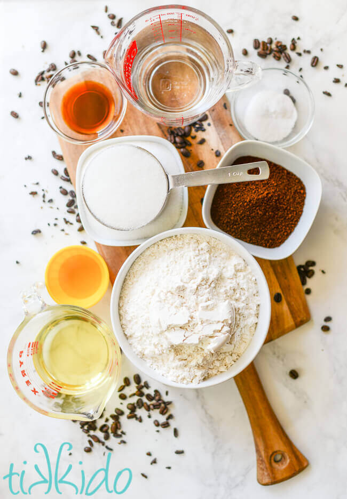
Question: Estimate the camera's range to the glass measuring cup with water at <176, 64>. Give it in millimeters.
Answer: 550 millimeters.

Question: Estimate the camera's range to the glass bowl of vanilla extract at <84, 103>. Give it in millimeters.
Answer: 577 millimeters.

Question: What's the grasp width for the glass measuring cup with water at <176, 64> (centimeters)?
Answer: 11.2 centimeters.

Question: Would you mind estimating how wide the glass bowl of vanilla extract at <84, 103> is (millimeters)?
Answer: 82 millimeters.

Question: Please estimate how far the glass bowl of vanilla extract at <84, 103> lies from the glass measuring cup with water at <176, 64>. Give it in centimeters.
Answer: 10.2 centimeters.

